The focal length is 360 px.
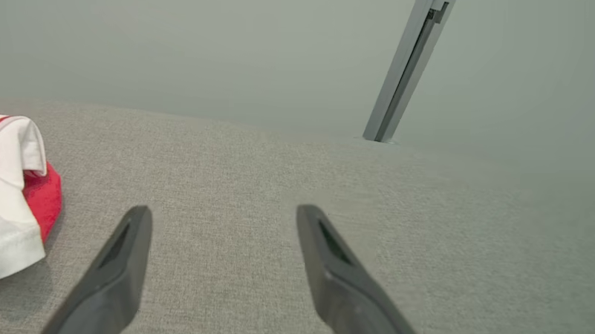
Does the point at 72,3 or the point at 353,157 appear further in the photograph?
the point at 72,3

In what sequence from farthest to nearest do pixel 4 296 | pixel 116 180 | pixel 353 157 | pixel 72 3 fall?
pixel 72 3 → pixel 353 157 → pixel 116 180 → pixel 4 296

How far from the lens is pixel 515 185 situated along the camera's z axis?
0.436m

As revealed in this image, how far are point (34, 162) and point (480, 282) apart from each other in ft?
1.017

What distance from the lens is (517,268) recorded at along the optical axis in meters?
0.294

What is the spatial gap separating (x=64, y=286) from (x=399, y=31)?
657 millimetres

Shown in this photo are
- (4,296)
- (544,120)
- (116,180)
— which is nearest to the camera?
(4,296)

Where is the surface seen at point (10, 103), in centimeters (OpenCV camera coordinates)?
(-31.4, -7.2, 35.4)

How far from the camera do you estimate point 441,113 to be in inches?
30.96

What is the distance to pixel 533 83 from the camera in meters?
0.774

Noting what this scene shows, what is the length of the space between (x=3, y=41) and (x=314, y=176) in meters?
0.616

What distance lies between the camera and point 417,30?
688 mm

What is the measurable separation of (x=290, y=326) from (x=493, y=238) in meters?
0.206

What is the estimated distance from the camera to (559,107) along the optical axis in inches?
31.76

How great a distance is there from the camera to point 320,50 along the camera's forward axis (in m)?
0.671

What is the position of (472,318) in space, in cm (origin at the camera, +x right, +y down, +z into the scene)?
(10.7, 9.5, 23.8)

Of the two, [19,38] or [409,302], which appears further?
[19,38]

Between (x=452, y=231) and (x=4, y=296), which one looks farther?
(x=452, y=231)

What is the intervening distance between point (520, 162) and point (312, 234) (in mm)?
911

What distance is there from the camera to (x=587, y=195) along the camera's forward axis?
47.5cm

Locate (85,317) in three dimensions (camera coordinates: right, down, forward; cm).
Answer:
(-4.1, 3.0, 6.4)

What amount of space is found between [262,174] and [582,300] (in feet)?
0.836

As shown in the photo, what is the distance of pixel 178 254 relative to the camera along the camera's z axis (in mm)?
218
